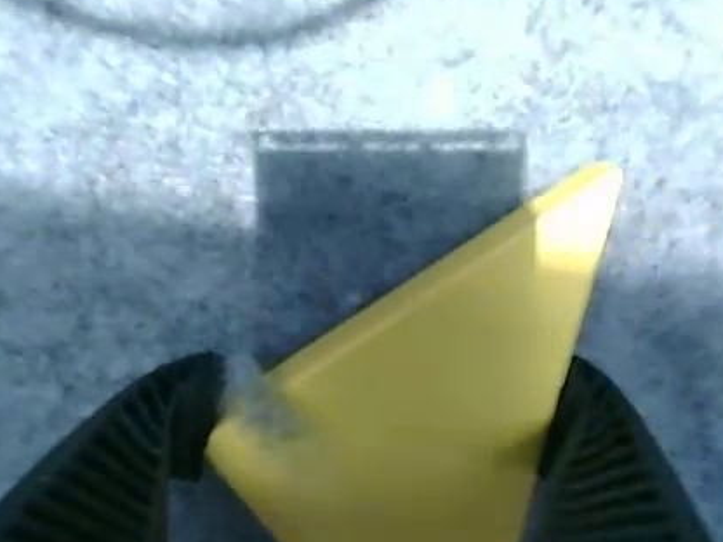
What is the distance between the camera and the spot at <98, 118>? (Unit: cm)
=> About 11.0 centimeters.
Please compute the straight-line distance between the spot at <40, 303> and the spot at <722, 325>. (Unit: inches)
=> About 4.1 inches.
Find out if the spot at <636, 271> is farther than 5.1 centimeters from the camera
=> Yes.
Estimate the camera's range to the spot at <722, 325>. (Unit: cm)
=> About 12.3 centimeters.
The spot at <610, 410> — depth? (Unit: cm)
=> About 10.8 centimeters.
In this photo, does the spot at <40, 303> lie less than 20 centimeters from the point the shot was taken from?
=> Yes.
